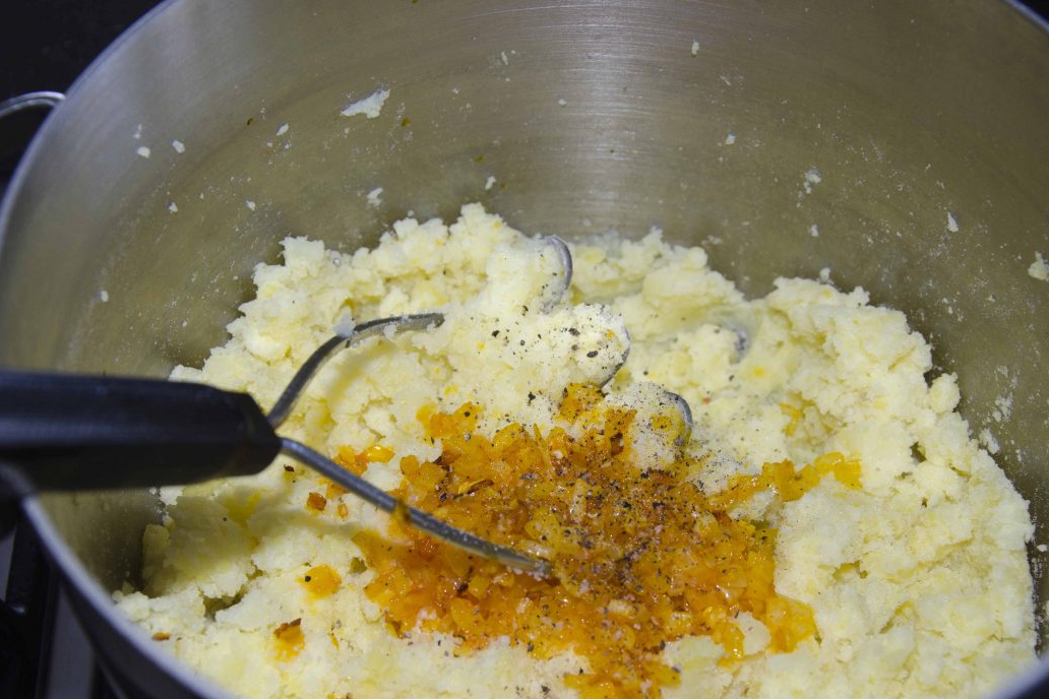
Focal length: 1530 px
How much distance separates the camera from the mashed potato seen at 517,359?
37.5 cm.
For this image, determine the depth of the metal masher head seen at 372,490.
31.9 cm.
